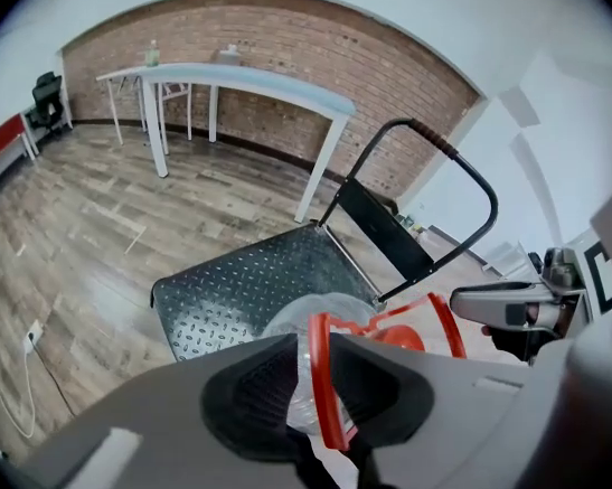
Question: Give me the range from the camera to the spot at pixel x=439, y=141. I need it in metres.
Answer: 0.392 m.

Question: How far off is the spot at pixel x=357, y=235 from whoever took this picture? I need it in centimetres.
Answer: 125.6 cm.

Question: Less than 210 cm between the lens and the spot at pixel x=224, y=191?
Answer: Yes.

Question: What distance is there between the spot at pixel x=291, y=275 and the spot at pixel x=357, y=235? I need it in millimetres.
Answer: 749 mm.

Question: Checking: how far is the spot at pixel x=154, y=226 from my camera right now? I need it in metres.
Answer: 0.774 m.

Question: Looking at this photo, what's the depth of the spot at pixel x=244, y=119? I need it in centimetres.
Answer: 128.5 cm.

